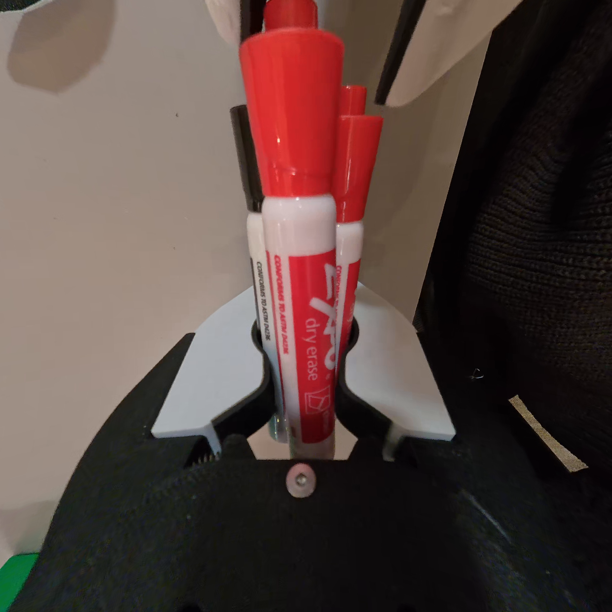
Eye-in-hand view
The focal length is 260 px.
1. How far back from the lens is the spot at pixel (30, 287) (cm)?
About 15.1 cm from the camera.
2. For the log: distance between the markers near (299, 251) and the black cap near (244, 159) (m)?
It's about 0.030 m.
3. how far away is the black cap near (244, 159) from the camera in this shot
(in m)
It's roughly 0.064 m from the lens.
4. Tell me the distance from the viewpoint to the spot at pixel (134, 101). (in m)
0.120 m, roughly.
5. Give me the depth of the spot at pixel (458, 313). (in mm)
I'd say 221 mm.
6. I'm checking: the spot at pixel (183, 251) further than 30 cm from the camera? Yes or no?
No.
